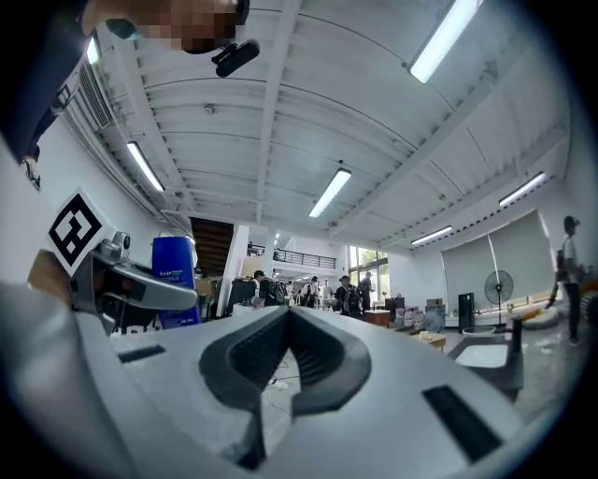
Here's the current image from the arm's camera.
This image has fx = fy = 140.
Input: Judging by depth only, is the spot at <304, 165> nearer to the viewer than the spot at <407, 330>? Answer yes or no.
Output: yes
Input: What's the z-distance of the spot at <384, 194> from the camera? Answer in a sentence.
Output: From the viewpoint of this photo, the spot at <384, 194> is 1.90 m away.
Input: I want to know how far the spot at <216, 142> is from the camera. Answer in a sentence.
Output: Measured from the camera, the spot at <216, 142> is 1.60 m away.
